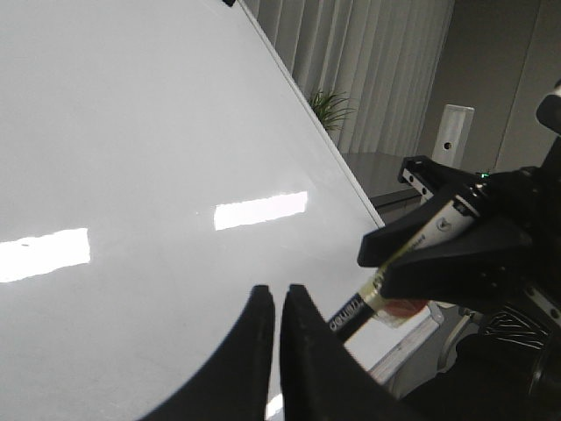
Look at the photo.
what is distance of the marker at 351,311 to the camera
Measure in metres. 0.226 metres, roughly.
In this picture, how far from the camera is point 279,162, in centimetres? Around 55.5 centimetres.
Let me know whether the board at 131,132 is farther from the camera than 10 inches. Yep
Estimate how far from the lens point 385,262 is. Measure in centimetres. Roughly 23.1 centimetres.
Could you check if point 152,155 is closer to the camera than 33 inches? Yep
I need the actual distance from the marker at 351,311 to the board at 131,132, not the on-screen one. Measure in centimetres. Just about 27.9 centimetres.
